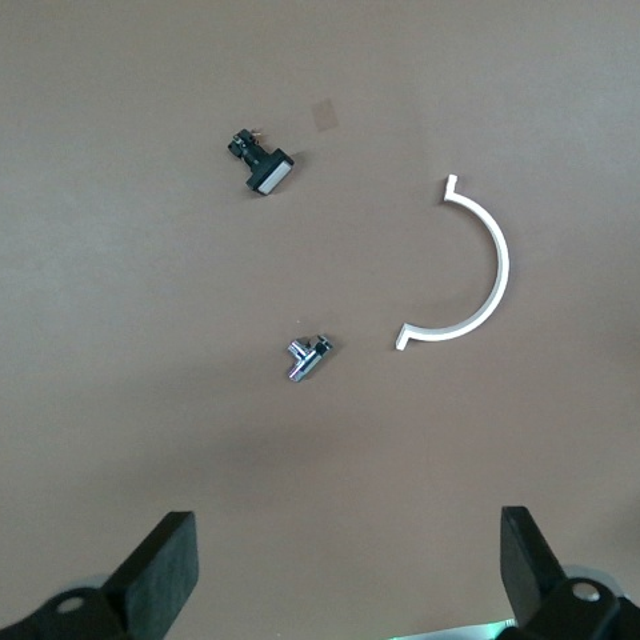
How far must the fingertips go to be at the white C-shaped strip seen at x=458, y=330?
16.4 inches

